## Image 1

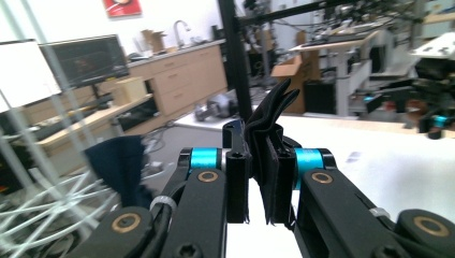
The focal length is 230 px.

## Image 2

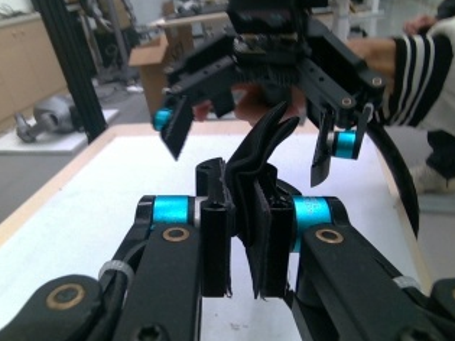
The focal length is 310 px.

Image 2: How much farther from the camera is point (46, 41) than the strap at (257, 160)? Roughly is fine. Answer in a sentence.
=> It's 2978 mm farther away.
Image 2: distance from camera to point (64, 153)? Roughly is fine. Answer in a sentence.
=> It's about 2140 mm away.
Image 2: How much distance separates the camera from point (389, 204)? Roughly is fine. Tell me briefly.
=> About 407 mm from the camera.
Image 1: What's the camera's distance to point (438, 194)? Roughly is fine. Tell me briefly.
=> Around 396 mm.
